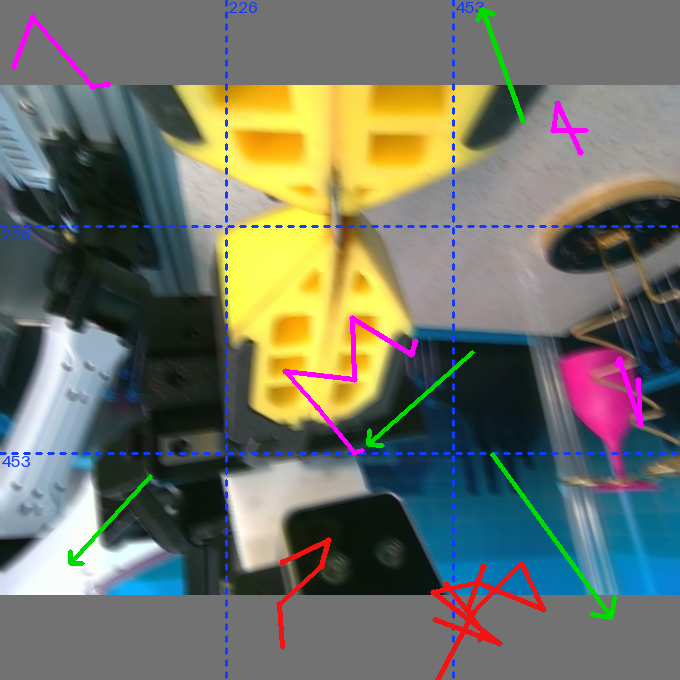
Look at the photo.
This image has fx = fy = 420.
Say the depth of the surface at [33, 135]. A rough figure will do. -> 37cm
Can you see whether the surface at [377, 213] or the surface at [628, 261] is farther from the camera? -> the surface at [628, 261]
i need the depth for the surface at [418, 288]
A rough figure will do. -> 65cm
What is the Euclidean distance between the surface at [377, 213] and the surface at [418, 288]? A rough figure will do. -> 19cm
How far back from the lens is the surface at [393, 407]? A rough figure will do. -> 16cm
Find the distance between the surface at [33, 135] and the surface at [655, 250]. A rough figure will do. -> 71cm
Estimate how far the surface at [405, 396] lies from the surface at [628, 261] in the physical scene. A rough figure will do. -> 56cm
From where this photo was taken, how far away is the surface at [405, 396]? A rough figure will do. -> 16cm
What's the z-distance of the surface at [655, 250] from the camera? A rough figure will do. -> 53cm
